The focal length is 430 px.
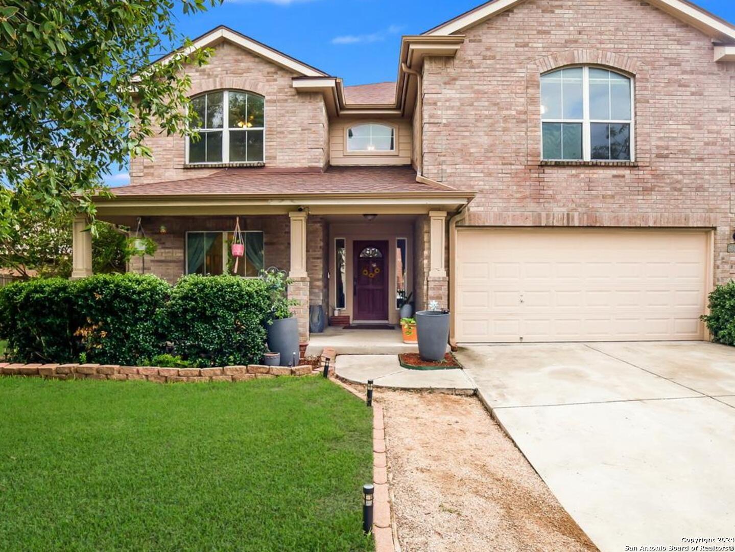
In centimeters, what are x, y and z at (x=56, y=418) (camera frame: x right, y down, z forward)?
(-316, 145, 440)

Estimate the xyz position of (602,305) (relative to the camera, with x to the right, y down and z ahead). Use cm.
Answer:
(492, 61, 905)

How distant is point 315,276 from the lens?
1055 cm

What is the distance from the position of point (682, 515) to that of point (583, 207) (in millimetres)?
7110

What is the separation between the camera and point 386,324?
464 inches

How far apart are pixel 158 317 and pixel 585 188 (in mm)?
8322

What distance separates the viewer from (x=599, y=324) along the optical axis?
9062mm

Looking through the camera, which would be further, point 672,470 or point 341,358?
point 341,358

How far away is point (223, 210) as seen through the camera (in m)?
8.37

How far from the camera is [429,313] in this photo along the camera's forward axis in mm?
7270

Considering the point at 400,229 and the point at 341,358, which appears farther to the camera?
the point at 400,229

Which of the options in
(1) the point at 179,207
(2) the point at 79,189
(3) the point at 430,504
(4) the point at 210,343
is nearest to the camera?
(3) the point at 430,504

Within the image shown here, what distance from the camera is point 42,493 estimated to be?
2961 mm

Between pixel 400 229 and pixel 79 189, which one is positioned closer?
pixel 79 189

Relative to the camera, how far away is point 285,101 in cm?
1086

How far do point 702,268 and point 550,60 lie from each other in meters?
5.38

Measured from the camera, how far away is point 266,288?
680cm

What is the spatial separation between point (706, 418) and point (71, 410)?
6732mm

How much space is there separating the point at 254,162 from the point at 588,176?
764 cm

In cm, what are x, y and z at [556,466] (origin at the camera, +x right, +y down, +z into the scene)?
(155, 157, 355)

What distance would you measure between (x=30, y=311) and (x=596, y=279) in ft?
33.4

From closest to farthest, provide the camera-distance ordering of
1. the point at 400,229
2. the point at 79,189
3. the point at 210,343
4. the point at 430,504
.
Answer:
the point at 430,504 → the point at 79,189 → the point at 210,343 → the point at 400,229

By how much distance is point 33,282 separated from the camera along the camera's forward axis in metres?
6.61
